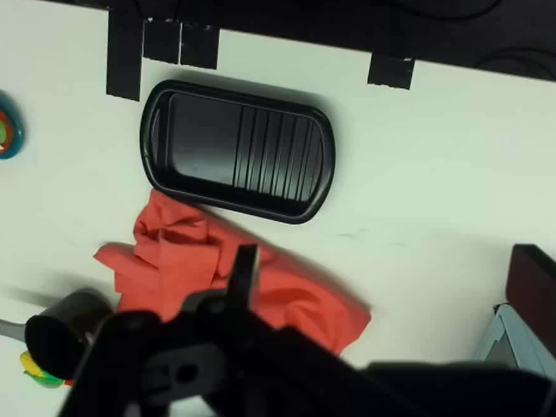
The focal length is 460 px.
I want to know how far the cloth at (289, 283) is from the camera. Measure in inches. Say it as you would aloud.
Answer:
twenty-five inches
Out of the spot at pixel (114, 27) and the spot at pixel (32, 222), which one is the farther away?
Answer:
the spot at pixel (32, 222)
What's the z-distance of the spot at pixel (398, 189) from the camera (inches)? Say it as you would aloud.
Answer:
twenty-three inches
Can you see whether the spot at pixel (441, 69) or the spot at pixel (13, 197) is farther from the camera?
Answer:
the spot at pixel (13, 197)
how far away is the spot at pixel (15, 328) from the camera in this shot
Measure in inches. Say it as you would aloud.
Answer:
twenty-nine inches
